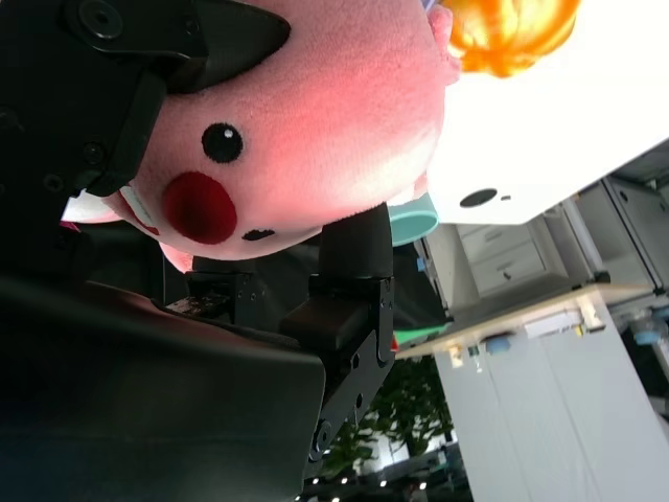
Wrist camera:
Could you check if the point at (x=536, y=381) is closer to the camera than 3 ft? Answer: nope
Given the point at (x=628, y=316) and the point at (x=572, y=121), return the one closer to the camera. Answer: point at (x=572, y=121)
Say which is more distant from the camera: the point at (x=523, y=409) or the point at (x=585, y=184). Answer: point at (x=523, y=409)
